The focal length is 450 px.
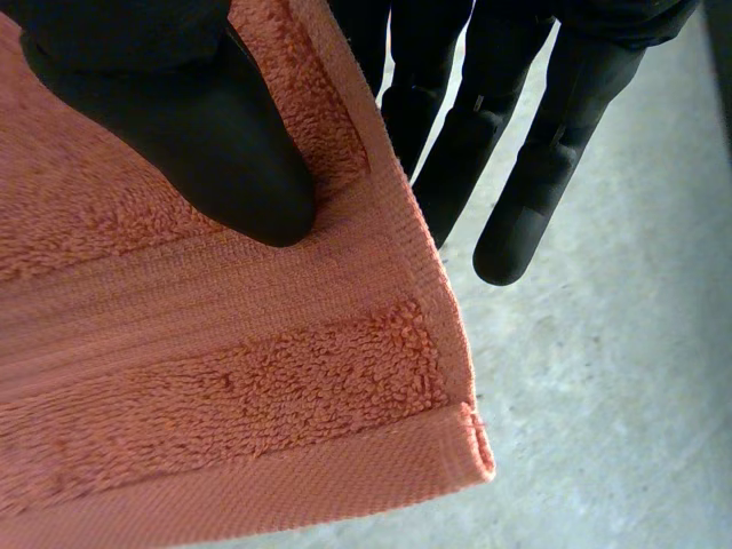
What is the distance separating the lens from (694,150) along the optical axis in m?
0.96

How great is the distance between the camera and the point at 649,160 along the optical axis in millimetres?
908

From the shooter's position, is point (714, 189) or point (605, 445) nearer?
point (605, 445)

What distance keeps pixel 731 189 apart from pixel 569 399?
2.172ft

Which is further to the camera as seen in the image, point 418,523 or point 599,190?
point 599,190

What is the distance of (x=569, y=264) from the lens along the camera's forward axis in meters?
0.81

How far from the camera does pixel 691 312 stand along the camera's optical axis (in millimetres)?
939

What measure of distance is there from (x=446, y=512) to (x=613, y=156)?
0.72m

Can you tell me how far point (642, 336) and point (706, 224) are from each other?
0.32m

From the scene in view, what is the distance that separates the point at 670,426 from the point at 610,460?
0.595 ft

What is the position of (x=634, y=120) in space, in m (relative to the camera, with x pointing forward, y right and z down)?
(0.894, 0.545, -0.301)

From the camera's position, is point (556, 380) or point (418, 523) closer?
point (418, 523)

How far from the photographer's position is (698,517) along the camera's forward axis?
900 millimetres

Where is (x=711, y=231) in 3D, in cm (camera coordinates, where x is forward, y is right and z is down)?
(97.7, 76.7, -8.6)

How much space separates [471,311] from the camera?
0.70 metres

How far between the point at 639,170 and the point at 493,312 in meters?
0.47

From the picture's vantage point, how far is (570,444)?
30.58 inches

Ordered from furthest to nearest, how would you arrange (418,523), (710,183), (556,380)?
(710,183)
(556,380)
(418,523)

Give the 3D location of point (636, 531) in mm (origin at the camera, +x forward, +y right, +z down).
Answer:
(826, 508, 482)

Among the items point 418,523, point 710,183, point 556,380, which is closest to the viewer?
point 418,523

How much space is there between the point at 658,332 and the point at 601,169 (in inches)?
13.56

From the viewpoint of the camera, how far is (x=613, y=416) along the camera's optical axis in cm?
82.4

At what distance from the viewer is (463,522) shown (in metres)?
0.68
